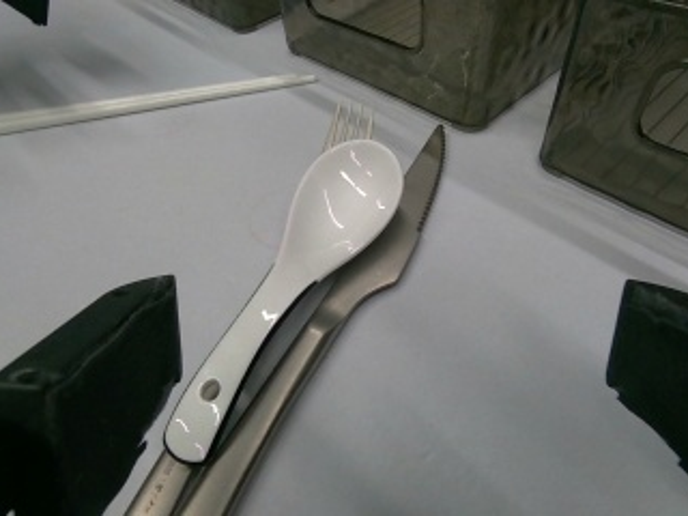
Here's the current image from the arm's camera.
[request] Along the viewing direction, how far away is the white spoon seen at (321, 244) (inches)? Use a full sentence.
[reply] The camera sees the white spoon seen at (321, 244) at a depth of 6.9 in.
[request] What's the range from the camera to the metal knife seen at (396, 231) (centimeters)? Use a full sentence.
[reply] Measured from the camera, the metal knife seen at (396, 231) is 19.0 cm away.
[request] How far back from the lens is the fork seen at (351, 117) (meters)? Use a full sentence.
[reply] The fork seen at (351, 117) has a depth from the camera of 0.248 m.
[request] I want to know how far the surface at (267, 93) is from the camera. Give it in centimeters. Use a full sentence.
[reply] The camera sees the surface at (267, 93) at a depth of 27.1 cm.
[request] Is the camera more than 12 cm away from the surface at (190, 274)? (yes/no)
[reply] Yes
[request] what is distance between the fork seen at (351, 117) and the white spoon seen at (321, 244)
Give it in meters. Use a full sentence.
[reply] In the real scene, the fork seen at (351, 117) and the white spoon seen at (321, 244) are separated by 0.102 m, point to point.
